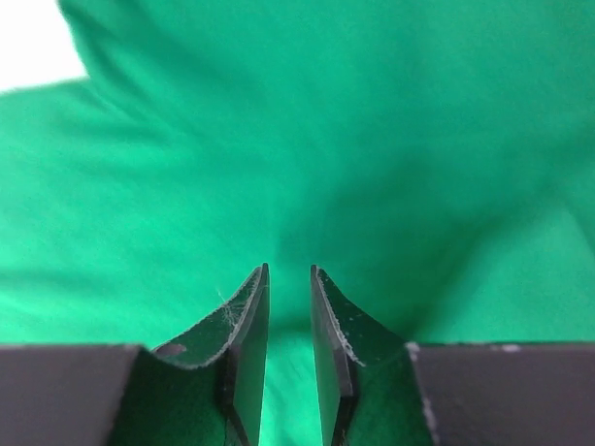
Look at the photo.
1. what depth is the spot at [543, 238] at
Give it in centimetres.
13.7 centimetres
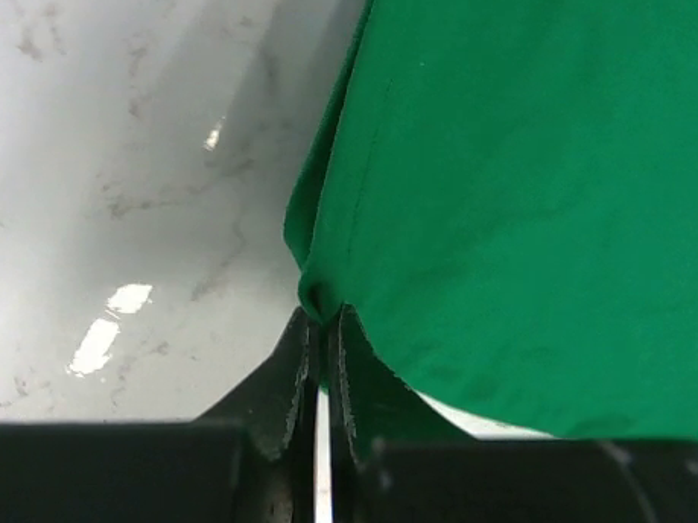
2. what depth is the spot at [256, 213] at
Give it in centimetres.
15.5 centimetres
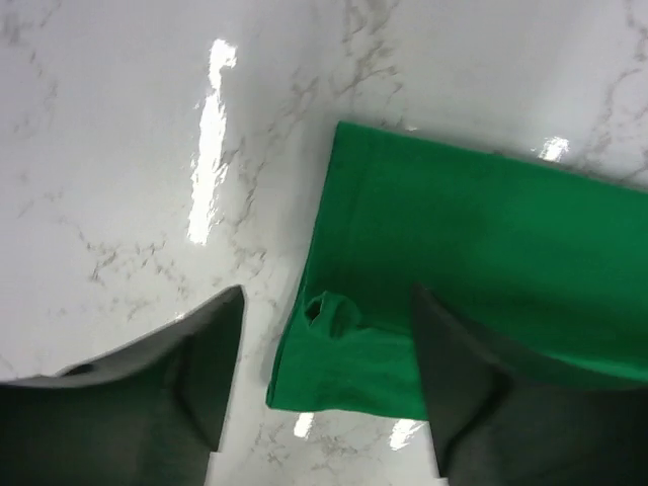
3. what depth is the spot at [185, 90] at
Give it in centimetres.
17.0 centimetres
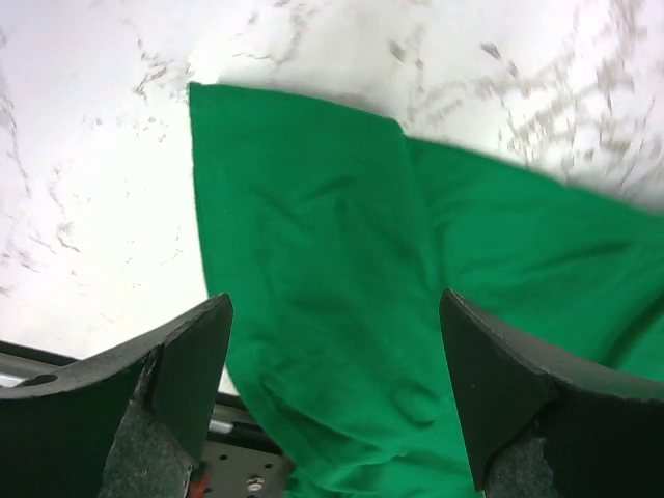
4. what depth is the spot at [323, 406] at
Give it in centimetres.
30.1 centimetres
